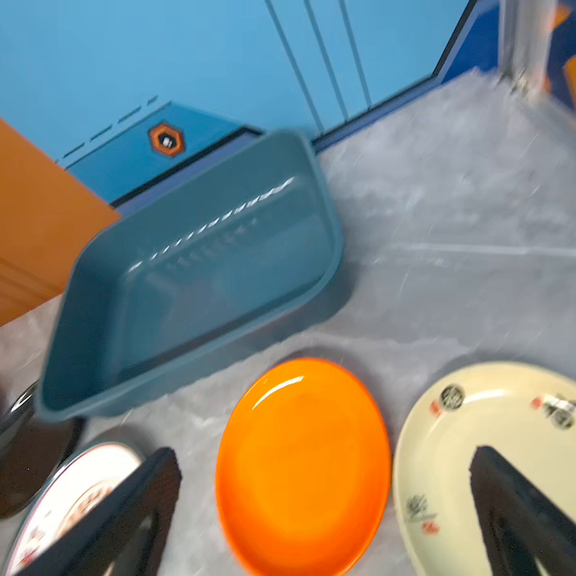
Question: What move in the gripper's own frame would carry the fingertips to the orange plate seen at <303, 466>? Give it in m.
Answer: Left by 0.014 meters, down by 0.166 meters, forward by 0.114 meters.

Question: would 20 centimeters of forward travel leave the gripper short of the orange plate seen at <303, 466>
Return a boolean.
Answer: False

